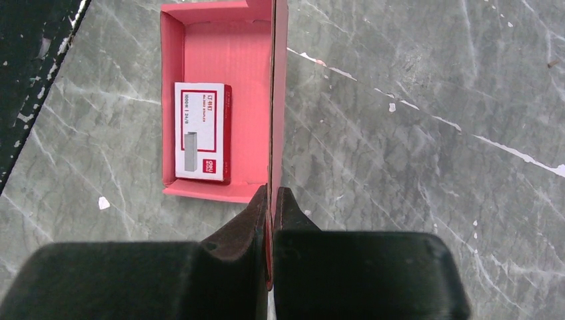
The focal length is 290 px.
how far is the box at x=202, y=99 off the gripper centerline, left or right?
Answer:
0.054 m left.
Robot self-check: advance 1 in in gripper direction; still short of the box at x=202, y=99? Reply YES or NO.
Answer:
YES.
